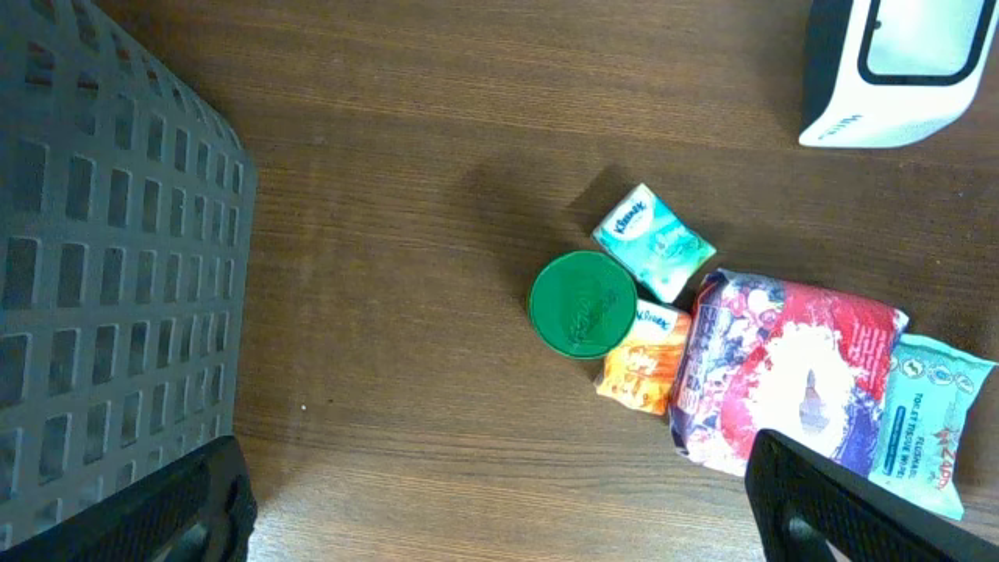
What translation, in millimeters, carries the fingertip point onto the green lid? Express it along the camera axes: x right, y down, z forward.

51, -25, 214

Describe the teal packet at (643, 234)'s position with the gripper's fingertips as the reference point: three values x, y, z in millimeters, camera axes x right, y down, z forward.

101, -67, 265

